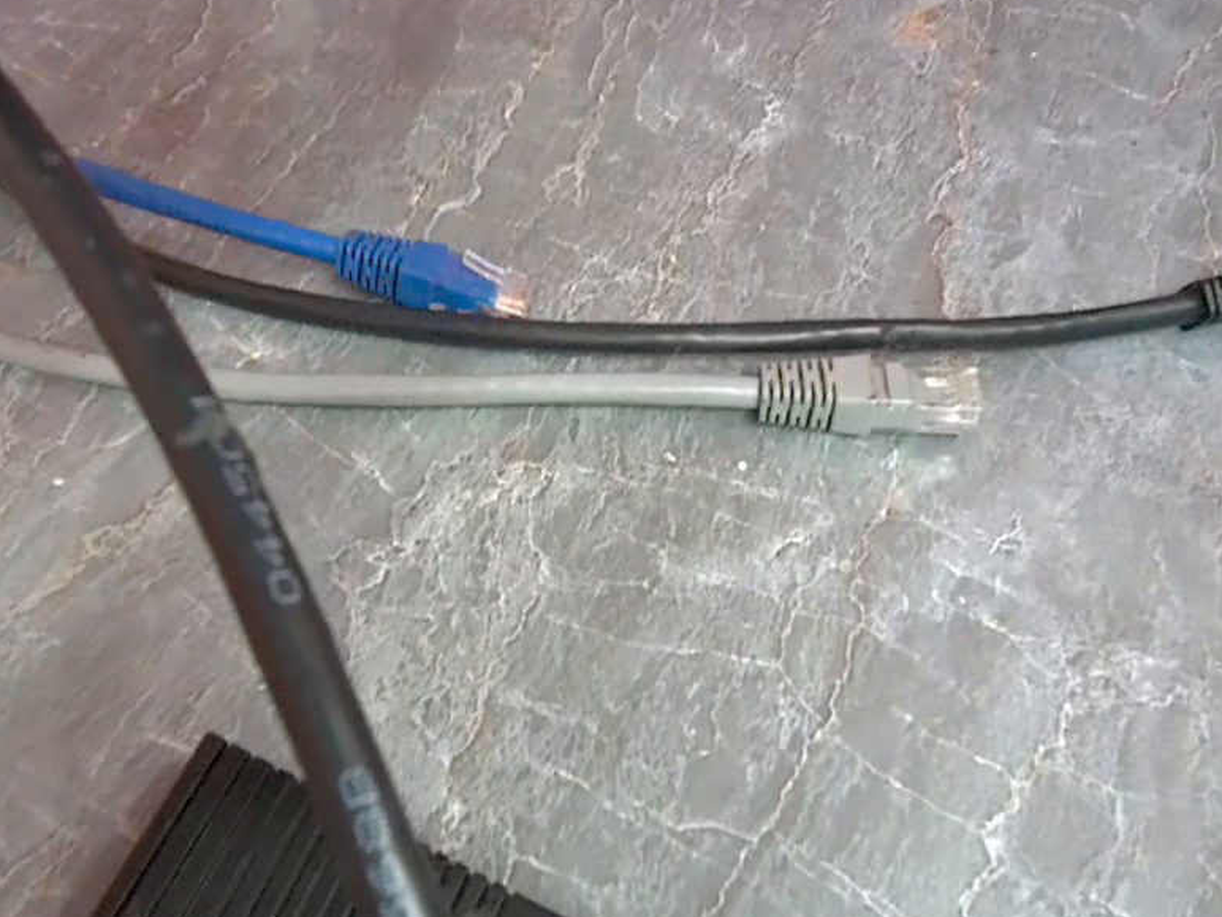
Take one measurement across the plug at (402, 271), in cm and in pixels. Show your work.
Real span: about 4.3 cm
Opposite edges: (335, 260), (527, 294)
Span in pixels = sqrt((527 - 335)^2 + (294 - 260)^2) = 195 px
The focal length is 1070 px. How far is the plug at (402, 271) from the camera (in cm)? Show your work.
Distance = focal length * real span / span in pixels = 1070 * 4.3 / 195 = 23.6 cm
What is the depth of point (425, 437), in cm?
22.0
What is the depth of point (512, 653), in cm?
19.5
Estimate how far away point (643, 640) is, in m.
0.20
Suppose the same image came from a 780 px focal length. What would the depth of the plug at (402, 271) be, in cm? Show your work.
Distance = focal length * real span / span in pixels = 780 * 4.3 / 195 = 17.2 cm
